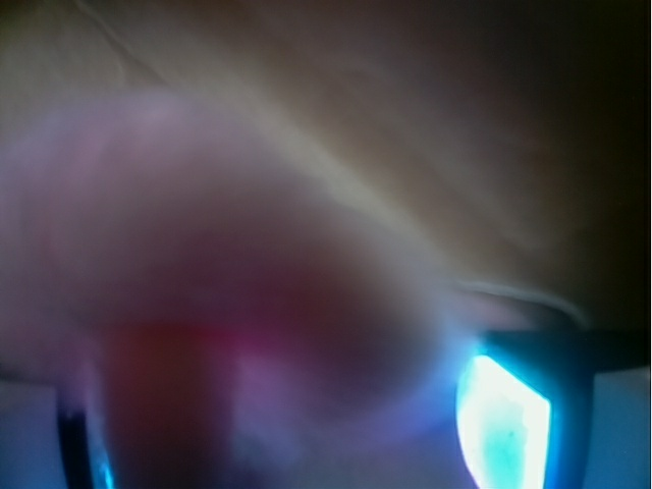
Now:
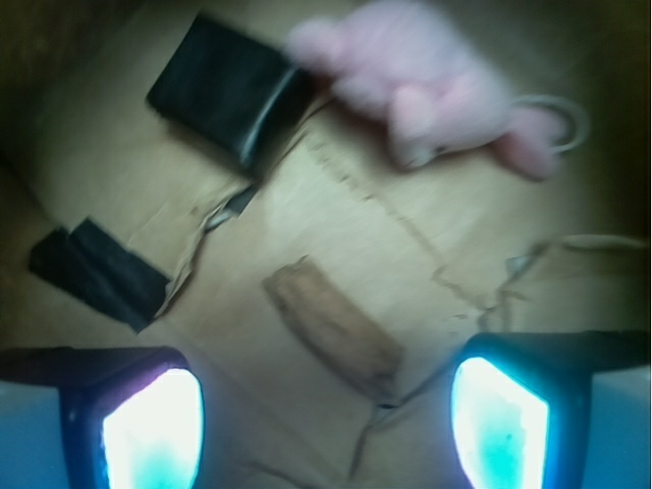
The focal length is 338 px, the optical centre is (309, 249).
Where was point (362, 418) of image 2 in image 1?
out of view
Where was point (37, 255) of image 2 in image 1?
out of view
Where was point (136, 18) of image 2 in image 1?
out of view
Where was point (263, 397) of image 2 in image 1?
out of view
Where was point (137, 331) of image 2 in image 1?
out of view
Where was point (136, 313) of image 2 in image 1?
out of view
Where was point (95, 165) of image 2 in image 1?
out of view
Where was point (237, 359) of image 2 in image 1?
out of view
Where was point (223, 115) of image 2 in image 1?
out of view
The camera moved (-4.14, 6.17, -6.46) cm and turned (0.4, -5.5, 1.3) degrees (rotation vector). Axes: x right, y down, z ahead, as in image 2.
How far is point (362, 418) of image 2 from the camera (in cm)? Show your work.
Same point in image 1: out of view, so can't triangulate
Depth by eye ≈ 12.9 cm
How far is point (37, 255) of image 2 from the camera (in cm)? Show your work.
Same point in image 1: out of view, so can't triangulate
Depth by eye ≈ 13.0 cm
